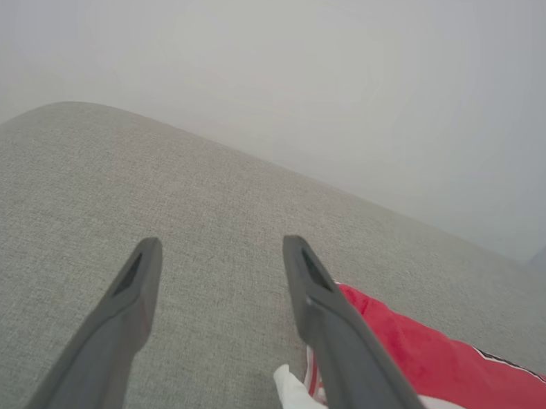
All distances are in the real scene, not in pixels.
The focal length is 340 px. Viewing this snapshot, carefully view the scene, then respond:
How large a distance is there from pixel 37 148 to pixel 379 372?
1.153ft

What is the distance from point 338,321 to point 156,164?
0.307 metres

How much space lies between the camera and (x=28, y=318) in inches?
6.93

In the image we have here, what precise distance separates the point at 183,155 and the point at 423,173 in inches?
19.84

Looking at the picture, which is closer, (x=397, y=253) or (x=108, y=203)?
(x=108, y=203)

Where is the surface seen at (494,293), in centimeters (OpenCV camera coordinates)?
(22.9, 9.3, 38.6)

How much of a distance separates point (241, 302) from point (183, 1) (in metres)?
0.507

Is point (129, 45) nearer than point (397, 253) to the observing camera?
No

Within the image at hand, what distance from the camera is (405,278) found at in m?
0.342

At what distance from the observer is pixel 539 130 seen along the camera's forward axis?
2.128ft

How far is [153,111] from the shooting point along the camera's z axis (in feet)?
2.060

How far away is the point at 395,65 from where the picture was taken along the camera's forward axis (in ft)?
1.917

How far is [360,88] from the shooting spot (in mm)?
606

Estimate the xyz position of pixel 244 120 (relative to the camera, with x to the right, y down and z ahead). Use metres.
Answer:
(-0.055, -0.159, 0.638)

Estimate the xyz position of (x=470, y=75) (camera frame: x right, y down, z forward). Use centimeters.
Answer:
(32.2, -21.3, 59.0)

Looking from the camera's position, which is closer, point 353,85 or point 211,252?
point 211,252

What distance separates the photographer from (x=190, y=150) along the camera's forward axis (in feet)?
1.307

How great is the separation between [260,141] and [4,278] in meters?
0.523

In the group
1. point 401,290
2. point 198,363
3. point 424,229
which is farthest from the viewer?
point 424,229

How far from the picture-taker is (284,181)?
41.7 cm

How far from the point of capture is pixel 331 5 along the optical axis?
1.721ft

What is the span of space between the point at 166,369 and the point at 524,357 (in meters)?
0.307

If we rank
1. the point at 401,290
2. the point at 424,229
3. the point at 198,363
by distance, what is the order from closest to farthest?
the point at 198,363 < the point at 401,290 < the point at 424,229
